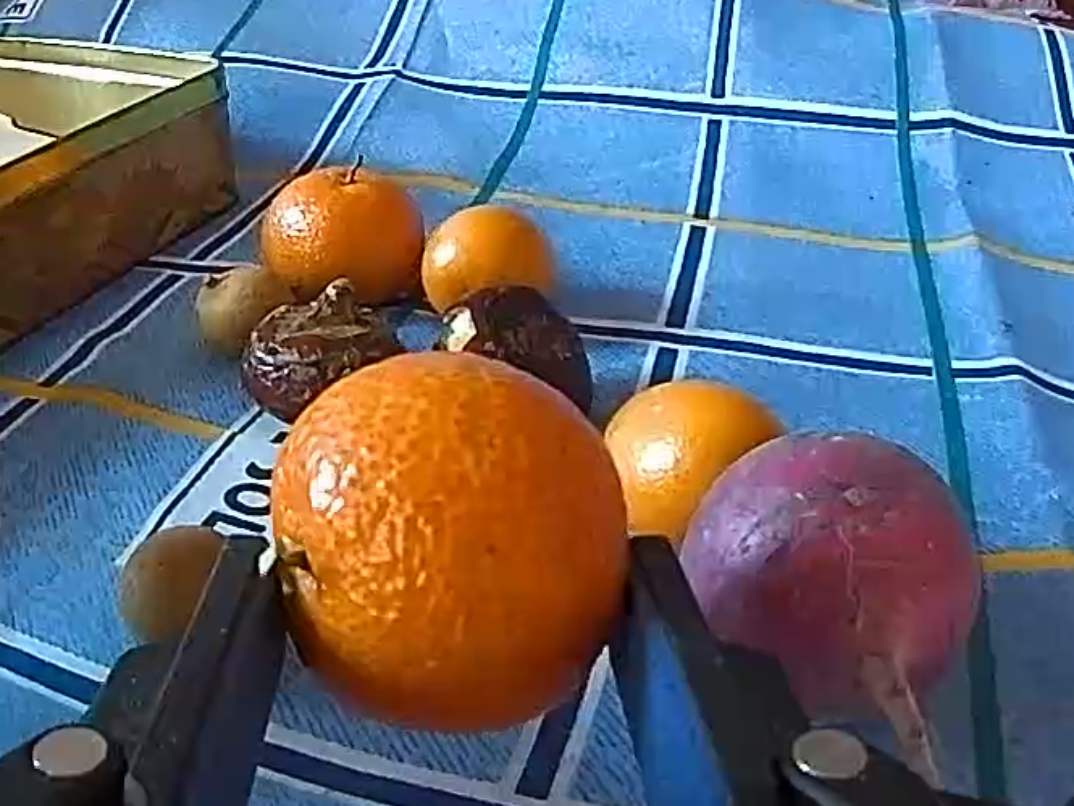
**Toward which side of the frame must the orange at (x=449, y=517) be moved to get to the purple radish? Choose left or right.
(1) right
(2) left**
1

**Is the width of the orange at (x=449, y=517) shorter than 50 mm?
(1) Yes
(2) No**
1

